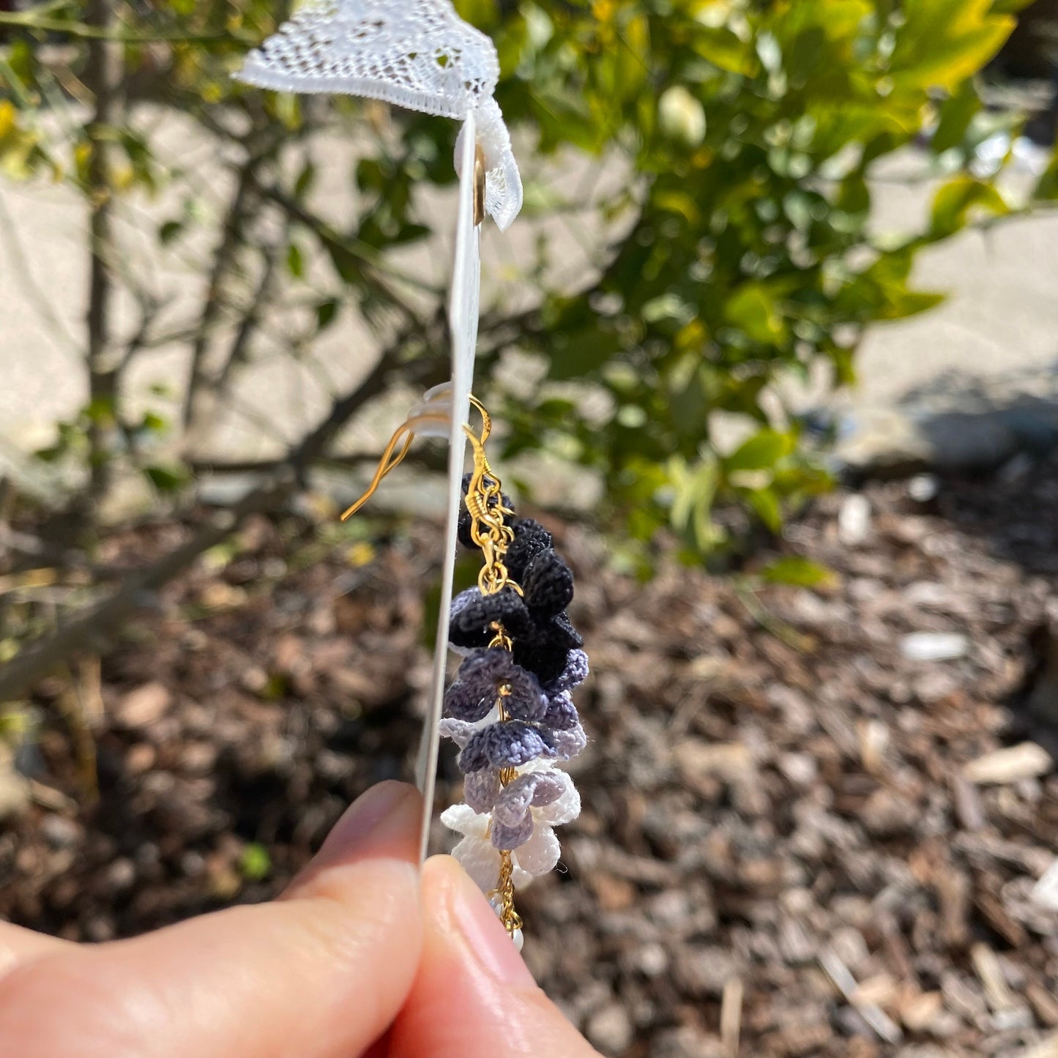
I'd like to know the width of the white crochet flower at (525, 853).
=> 1.5 cm.
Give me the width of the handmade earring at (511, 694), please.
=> 1.5 cm.
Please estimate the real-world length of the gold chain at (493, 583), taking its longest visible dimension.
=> 5.7 cm.
